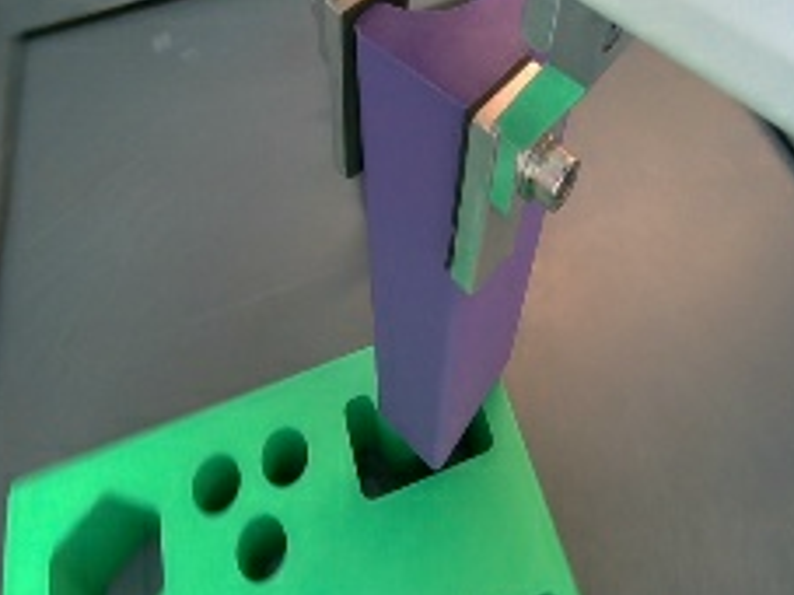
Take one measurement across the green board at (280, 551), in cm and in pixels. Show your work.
True size ≈ 24.0 cm
Endpoints: (8, 551), (561, 551)
Size in pixels = 561 - 8 = 553 px
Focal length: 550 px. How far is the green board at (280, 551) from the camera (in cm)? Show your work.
Distance = focal length * true size / size in pixels = 550 * 24.0 / 553 = 23.9 cm
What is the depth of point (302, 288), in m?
0.349
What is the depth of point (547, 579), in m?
0.224
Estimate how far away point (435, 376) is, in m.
0.184
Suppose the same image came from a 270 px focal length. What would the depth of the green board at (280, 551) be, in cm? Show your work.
Distance = focal length * true size / size in pixels = 270 * 24.0 / 553 = 11.7 cm
